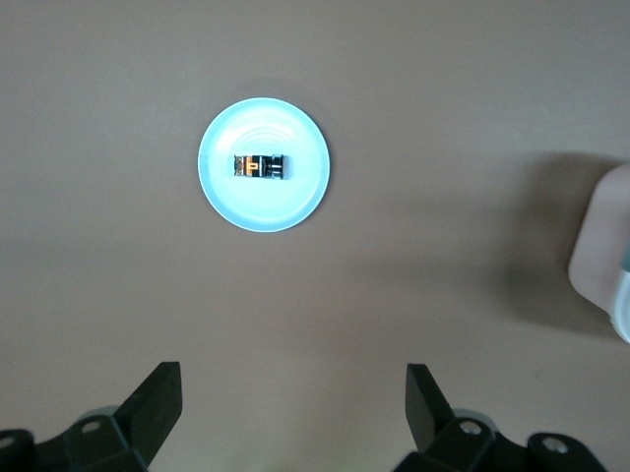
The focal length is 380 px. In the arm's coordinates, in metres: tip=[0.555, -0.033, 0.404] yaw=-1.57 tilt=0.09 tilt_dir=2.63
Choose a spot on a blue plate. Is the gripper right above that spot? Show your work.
Blue plate: pixel (266, 127)
Spot straight below the gripper: (323, 235)
Gap right in the picture ~ -0.078 m
Gap up in the picture ~ 0.155 m
Picture right, in the arm's axes = (cos(yaw), sin(yaw)) = (cos(-1.57), sin(-1.57)) = (0.001, -1.000)
Picture up, in the arm's axes = (-sin(yaw), cos(yaw)) = (1.000, 0.001)
Move = gap right * picture right + gap up * picture up = -0.078 * (0.001, -1.000) + 0.155 * (1.000, 0.001) = (0.155, 0.078) m
New position = tip + move = (0.555, -0.033) + (0.155, 0.078) = (0.710, 0.045) m
Distance to move = sqrt(0.155**2 + 0.078**2) = 0.174 m
Lined up (within 0.02 m)? 0.174 >= 0.02, so no
